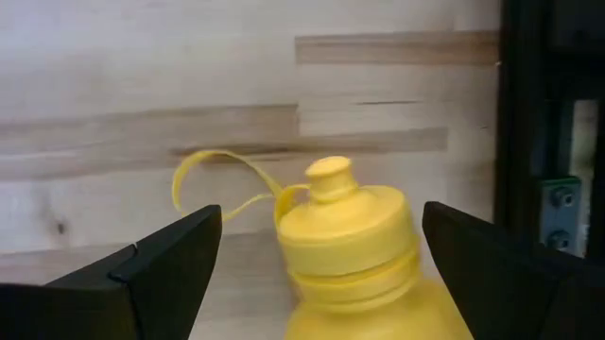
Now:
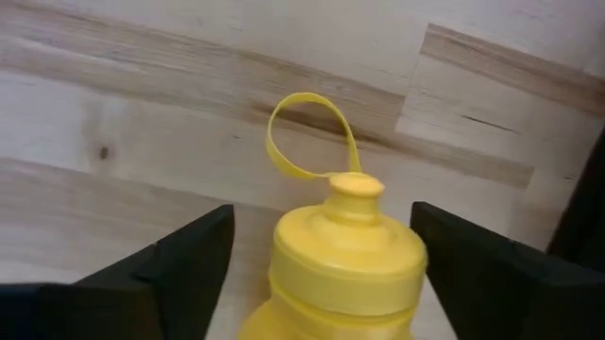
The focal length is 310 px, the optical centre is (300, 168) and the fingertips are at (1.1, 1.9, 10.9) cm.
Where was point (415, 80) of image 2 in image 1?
[301, 87]
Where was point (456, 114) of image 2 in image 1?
[352, 104]
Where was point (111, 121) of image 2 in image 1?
[59, 201]
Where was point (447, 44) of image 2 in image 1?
[319, 48]
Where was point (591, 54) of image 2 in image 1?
[454, 14]
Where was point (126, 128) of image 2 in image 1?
[72, 203]
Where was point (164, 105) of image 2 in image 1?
[99, 174]
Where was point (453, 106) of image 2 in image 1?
[346, 98]
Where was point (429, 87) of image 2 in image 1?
[317, 89]
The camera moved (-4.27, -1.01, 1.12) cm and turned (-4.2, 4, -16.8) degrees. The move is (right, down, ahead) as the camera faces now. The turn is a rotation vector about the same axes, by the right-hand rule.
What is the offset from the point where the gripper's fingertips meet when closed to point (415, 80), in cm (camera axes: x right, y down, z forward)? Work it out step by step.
Match in image 1: (301, 87)
Lens distortion: small
With the camera's turn undone = (301, 87) rotated by (4.2, -4, 16.8) degrees = (307, 63)
Parallax in x = 307 − 415 = -108 px
Pixels from centre = 307 − 300 = 7 px
Depth = (focal length × move right − pixels from centre × move ahead) / parallax = (310 × (-4.27) − 7 × 1.12) / (-108) = (-1323.7 − 7.84) / (-108) = -1331.54 / (-108) = 12.3 cm
Right of the camera = (x − centre x) × depth / focal length = (415 − 300) × 12.3 / 310 = 4.6 cm
Down from the camera = (y − centre y) × depth / focal length = (80 − 168) × 12.3 / 310 = -3.5 cm
From the fingertips = (right, down, depth) − fingertips = (4.6, -3.5, 12.3) − (1.1, 1.9, 10.9) = (3.5, -5.4, 1.4) cm
Is that point where the fingertips would close? no
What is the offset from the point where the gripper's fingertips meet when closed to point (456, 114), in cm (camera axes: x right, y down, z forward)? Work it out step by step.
Match in image 1: (352, 104)
Lens distortion: small
With the camera's turn undone = (352, 104) rotated by (4.2, -4, 16.8) degrees = (351, 96)
Parallax in x = 351 − 456 = -105 px
Pixels from centre = 351 − 300 = 51 px
Depth = (focal length × move right − pixels from centre × move ahead) / parallax = (310 × (-4.27) − 51 × 1.12) / (-105) = (-1323.7 − 57.12) / (-105) = -1380.82 / (-105) = 13.2 cm
Right of the camera = (x − centre x) × depth / focal length = (456 − 300) × 13.2 / 310 = 6.6 cm
Down from the camera = (y − centre y) × depth / focal length = (114 − 168) × 13.2 / 310 = -2.3 cm
From the fingertips = (right, down, depth) − fingertips = (6.6, -2.3, 13.2) − (1.1, 1.9, 10.9) = (5.5, -4.2, 2.3) cm
Is that point where the fingertips would close? no
